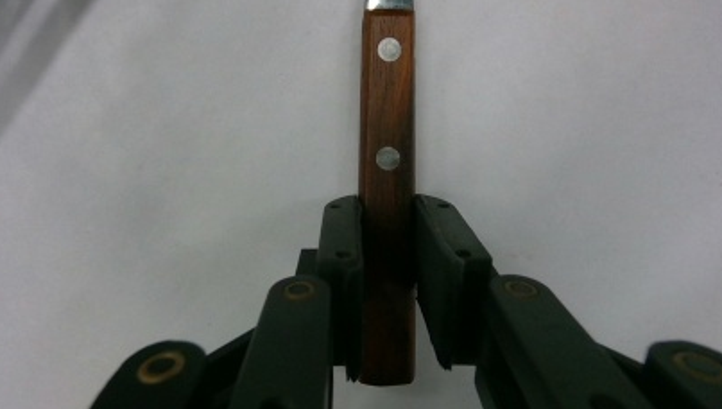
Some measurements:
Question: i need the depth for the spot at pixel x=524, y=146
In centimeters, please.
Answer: 10.6

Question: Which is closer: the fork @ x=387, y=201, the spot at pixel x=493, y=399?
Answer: spot at pixel x=493, y=399

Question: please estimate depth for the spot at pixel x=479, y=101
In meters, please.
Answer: 0.105

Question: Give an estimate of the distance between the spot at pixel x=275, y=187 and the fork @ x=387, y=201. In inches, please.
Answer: 1.4

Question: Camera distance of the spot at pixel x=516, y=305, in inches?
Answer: 2.4

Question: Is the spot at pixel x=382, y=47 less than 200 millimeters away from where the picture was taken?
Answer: yes

